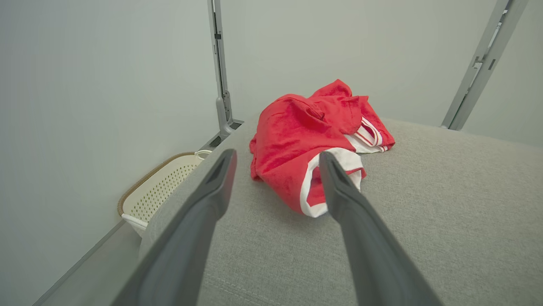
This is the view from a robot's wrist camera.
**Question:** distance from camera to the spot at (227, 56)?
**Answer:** 955 mm, roughly.

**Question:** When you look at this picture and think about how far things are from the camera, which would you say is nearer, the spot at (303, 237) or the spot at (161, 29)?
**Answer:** The spot at (303, 237).

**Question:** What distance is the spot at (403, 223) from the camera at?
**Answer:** The spot at (403, 223) sits about 260 mm away.

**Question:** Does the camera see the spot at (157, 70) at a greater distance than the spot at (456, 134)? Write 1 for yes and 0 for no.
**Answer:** 1

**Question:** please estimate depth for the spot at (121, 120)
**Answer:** About 556 mm from the camera.

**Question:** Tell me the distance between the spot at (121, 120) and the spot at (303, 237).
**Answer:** ~573 mm

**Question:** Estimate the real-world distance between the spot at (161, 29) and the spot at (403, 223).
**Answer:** Straight line: 750 mm.

